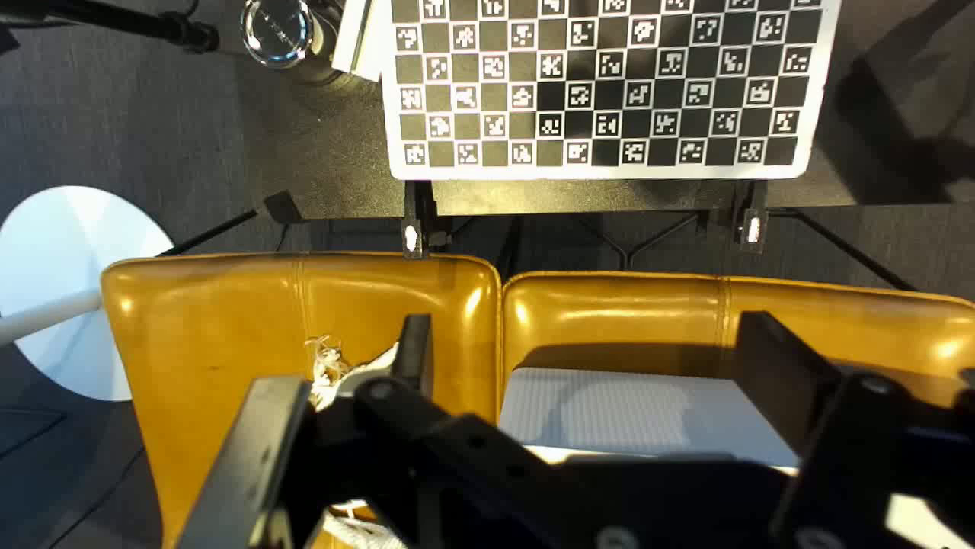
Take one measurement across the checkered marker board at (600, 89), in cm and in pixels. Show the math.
Real size ≈ 29.2 cm
Endpoints: (383, 89), (822, 89)
Apparent size = 822 - 383 = 439 px
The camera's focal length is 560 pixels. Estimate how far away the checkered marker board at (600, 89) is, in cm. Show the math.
Depth = focal length * real size / apparent size = 560 * 29.2 / 439 = 37.2 cm
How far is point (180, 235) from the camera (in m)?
1.46
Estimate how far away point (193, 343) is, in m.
0.64
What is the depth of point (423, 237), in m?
0.47
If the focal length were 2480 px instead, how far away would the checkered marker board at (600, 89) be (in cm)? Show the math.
Depth = focal length * real size / apparent size = 2480 * 29.2 / 439 = 165.0 cm
